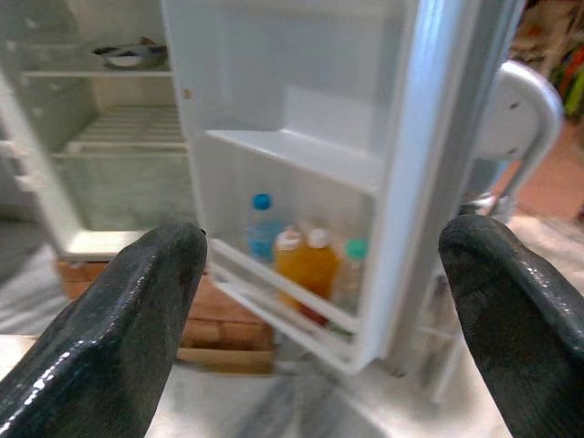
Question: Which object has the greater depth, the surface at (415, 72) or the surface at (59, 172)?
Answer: the surface at (59, 172)

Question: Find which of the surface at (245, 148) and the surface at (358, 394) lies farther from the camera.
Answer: the surface at (358, 394)

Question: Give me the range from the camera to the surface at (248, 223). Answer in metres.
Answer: 0.636 m

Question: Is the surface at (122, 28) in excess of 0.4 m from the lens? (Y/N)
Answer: Y

